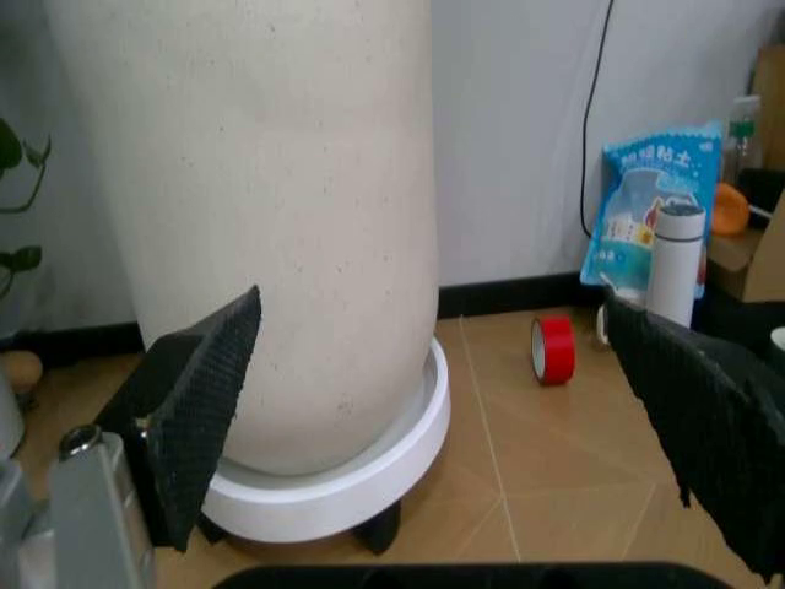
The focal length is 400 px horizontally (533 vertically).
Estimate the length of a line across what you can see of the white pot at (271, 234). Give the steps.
True span ≈ 34.4 cm
Opposite edges: (118, 238), (434, 230)
Apparent span = √((434 − 118)² + (238 − 230)²) = 316 px
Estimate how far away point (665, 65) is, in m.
0.808
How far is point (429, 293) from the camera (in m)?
0.490
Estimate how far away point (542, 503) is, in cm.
54.0
